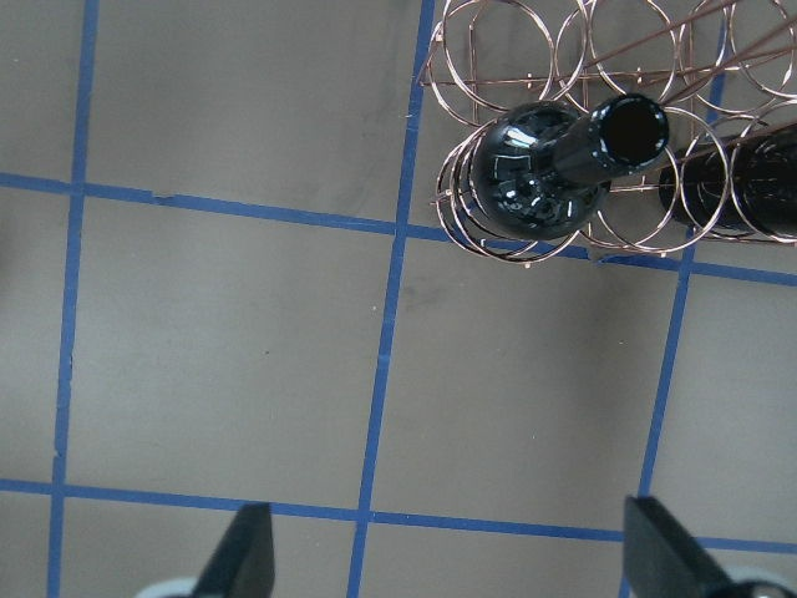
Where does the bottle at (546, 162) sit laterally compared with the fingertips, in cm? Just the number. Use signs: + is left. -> -5.4
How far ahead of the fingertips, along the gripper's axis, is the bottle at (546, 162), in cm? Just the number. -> 11.4
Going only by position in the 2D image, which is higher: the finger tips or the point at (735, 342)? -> the point at (735, 342)
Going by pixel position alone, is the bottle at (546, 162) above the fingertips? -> yes
